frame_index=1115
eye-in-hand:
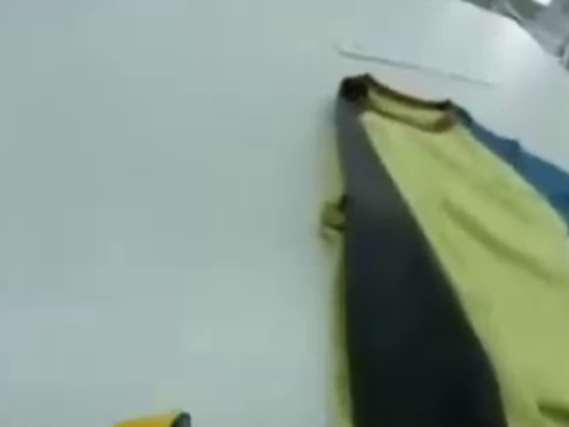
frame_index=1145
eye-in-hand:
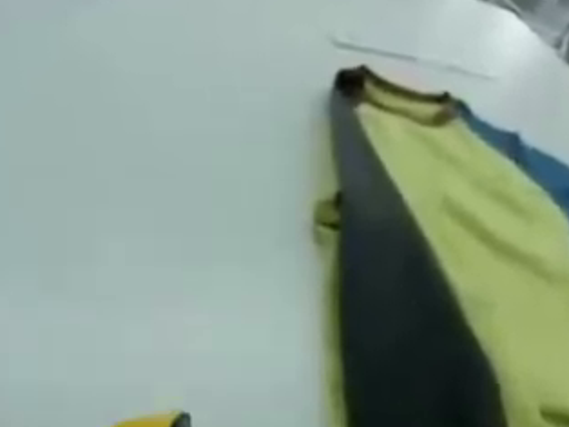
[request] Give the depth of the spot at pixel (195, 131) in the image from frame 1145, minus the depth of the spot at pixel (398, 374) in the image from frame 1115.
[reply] 13.3 centimeters.
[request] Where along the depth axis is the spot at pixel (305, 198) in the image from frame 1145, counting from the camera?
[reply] 30.3 centimeters.
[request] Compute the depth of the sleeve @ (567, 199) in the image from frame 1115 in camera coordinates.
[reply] 38.3 centimeters.
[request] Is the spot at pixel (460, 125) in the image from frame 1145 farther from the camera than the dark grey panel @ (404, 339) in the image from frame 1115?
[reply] Yes.
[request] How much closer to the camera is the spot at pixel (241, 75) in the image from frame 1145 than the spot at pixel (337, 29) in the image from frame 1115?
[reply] 17.0 centimeters.
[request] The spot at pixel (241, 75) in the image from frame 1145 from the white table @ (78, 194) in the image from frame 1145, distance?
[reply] 21.8 centimeters.
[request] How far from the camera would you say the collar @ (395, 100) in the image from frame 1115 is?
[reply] 43.3 centimeters.
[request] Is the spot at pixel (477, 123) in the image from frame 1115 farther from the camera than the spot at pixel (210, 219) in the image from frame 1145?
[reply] Yes.
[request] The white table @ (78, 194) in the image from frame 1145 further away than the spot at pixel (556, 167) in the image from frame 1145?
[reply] No.
